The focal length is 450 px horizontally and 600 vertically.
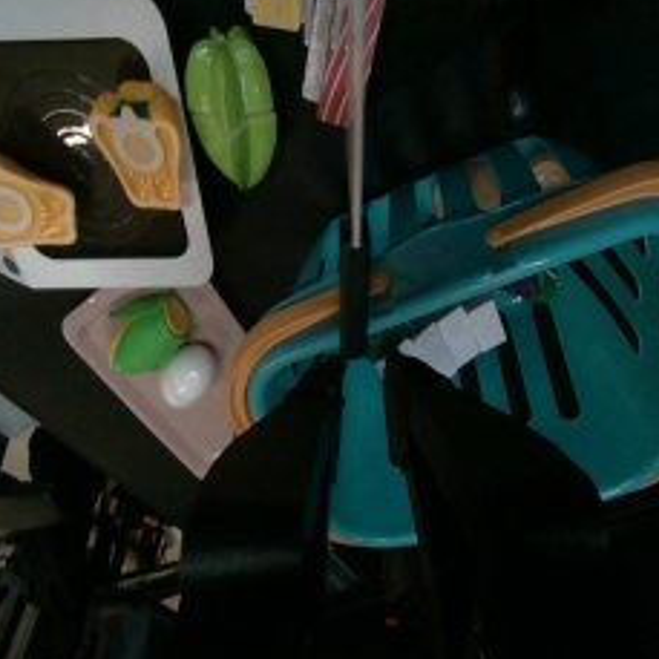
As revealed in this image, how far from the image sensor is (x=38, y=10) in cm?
24.3

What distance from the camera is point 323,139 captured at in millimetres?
313

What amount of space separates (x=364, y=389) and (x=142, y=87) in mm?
238

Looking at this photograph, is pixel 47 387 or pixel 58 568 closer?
pixel 47 387

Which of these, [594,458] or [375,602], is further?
[375,602]

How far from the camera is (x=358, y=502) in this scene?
354 millimetres

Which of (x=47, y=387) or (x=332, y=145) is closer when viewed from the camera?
(x=332, y=145)

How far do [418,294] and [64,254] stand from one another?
0.879 ft

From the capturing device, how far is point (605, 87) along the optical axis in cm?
28.6

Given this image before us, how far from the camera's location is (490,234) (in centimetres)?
20.6

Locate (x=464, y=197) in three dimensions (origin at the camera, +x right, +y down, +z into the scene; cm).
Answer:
(7.8, -5.7, 25.7)

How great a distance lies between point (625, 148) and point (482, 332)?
0.449 ft

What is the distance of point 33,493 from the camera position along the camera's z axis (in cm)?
82.5

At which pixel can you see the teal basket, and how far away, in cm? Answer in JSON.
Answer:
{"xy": [519, 300], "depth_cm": 37.0}

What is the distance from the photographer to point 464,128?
1.000 ft

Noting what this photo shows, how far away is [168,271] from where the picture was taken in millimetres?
339

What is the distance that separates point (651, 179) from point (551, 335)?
185 mm

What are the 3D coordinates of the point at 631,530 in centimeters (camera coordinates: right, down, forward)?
(38.9, 19.5, 56.9)
